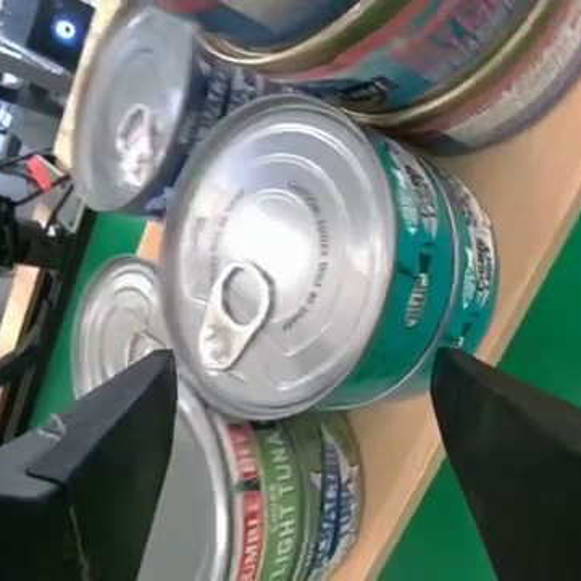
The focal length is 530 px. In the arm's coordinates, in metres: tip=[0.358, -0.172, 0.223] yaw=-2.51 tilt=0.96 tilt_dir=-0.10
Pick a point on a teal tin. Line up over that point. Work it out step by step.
Teal tin: pixel (317, 276)
Spot straight below the gripper: (365, 382)
Error right in the picture ≈ -0.010 m
Error up in the picture ≈ 0.026 m
Picture right, in the arm's axes = (cos(yaw), sin(yaw)) = (cos(-2.51), sin(-2.51)) = (-0.807, -0.590)
Picture up, in the arm's axes = (-sin(yaw), cos(yaw)) = (0.590, -0.807)
Move = error right * picture right + error up * picture up = -0.010 * (-0.807, -0.590) + 0.026 * (0.590, -0.807) = (0.023, -0.015) m
Goal = tip + move = (0.358, -0.172) + (0.023, -0.015) = (0.381, -0.187) m
Length of the move = sqrt(0.023^2 + (-0.015)^2) = 0.027 m
Lined up to begin with (within 0.02 m)? 0.027 >= 0.02, so no
